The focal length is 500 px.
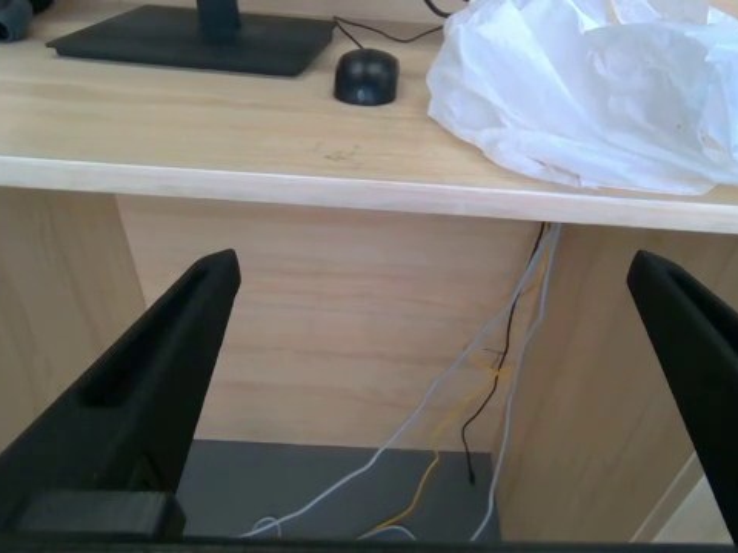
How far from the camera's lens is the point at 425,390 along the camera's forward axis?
1019 mm

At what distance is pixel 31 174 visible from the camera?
32.1 cm

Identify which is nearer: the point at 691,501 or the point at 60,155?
the point at 60,155

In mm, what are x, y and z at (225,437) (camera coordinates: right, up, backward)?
(-331, -371, -1152)

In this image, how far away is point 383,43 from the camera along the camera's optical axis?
1.789 ft

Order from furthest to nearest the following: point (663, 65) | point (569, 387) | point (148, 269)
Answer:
point (148, 269) → point (569, 387) → point (663, 65)

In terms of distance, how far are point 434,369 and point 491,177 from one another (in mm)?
716

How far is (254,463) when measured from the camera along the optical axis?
3.578 feet

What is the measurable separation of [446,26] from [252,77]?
182 millimetres

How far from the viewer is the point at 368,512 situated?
1.020 m

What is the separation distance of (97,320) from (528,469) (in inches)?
30.24

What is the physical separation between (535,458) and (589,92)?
28.46 inches

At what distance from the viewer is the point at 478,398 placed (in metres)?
1.010

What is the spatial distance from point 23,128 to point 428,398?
0.841 metres

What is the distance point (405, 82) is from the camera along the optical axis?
17.73 inches

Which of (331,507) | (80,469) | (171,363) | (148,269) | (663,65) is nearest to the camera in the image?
(80,469)

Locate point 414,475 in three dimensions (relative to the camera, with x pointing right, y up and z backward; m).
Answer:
(0.098, -0.435, -1.067)

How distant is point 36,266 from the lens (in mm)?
661

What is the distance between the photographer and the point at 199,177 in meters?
0.312

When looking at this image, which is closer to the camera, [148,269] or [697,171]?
[697,171]

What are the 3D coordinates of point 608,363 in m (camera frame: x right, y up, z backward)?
(0.298, -0.109, -0.599)

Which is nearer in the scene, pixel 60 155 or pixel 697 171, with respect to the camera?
pixel 697 171

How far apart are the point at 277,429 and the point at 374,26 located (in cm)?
86.0
